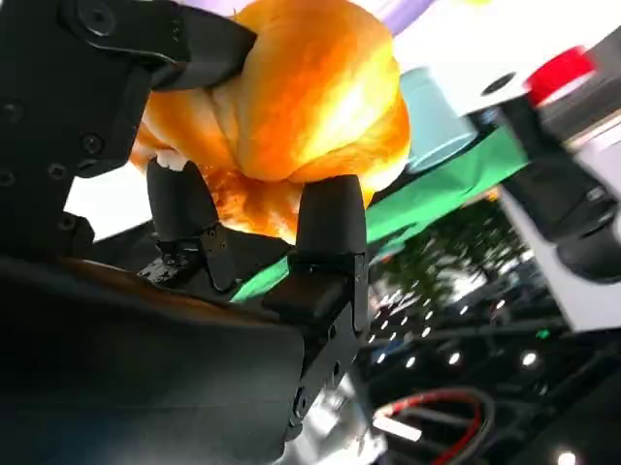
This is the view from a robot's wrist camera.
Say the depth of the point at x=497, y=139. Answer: The distance from the camera to the point at x=497, y=139 is 108.0 cm.
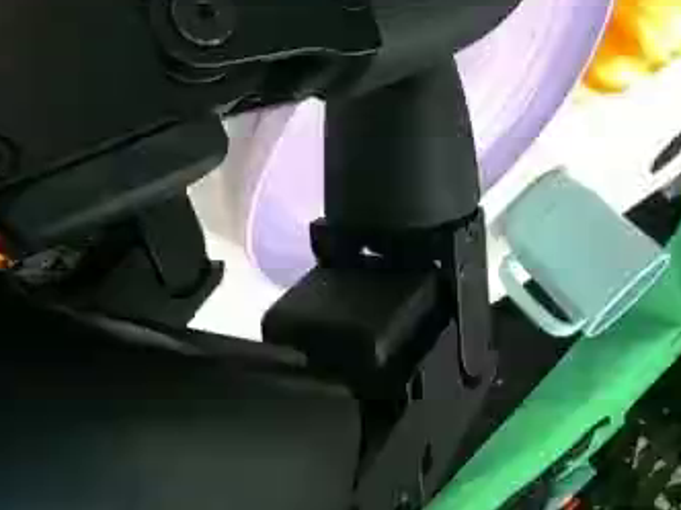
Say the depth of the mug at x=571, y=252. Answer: The distance from the camera to the mug at x=571, y=252 is 52.1 cm.
